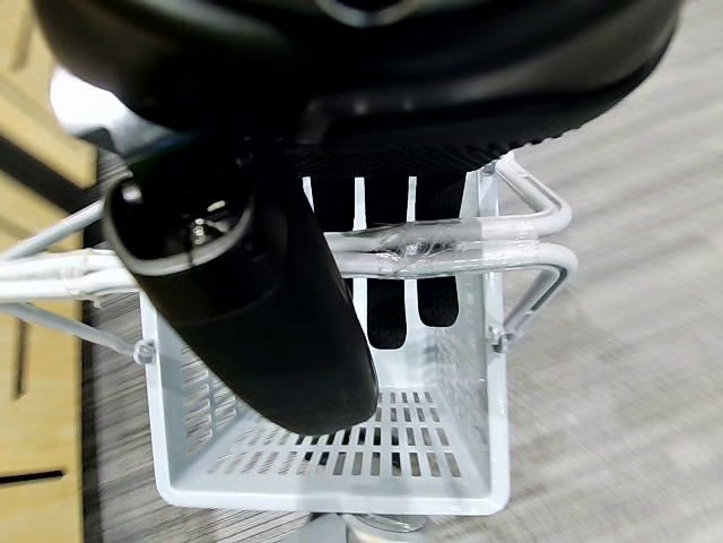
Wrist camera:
**I'd like the distance from the camera to the spot at pixel (641, 92).**
30.2in

**Depth to the spot at pixel (684, 493), please.**
19.8in

**Work out which of the spot at pixel (146, 283) and the spot at pixel (571, 152) is closer to the camera.**
the spot at pixel (146, 283)

**need distance the spot at pixel (146, 283) to the spot at pixel (590, 473)**
27.4in

**Which lies at a shorter distance from the camera: the spot at pixel (559, 309) or the spot at pixel (303, 484)?**
the spot at pixel (303, 484)

**What's the camera's distance to the spot at pixel (590, 473)?**
21.2in

